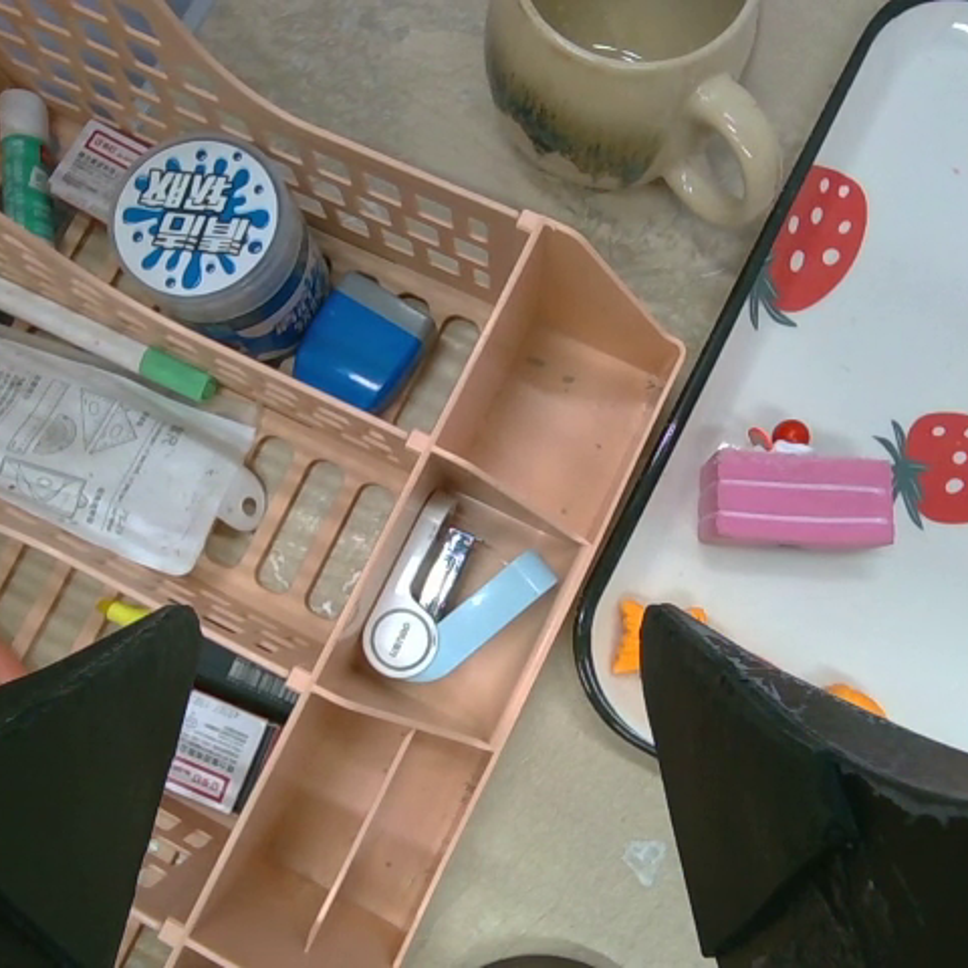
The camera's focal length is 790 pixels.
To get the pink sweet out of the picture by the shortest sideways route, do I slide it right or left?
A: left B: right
B: right

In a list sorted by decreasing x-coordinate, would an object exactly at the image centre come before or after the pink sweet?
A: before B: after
B: after

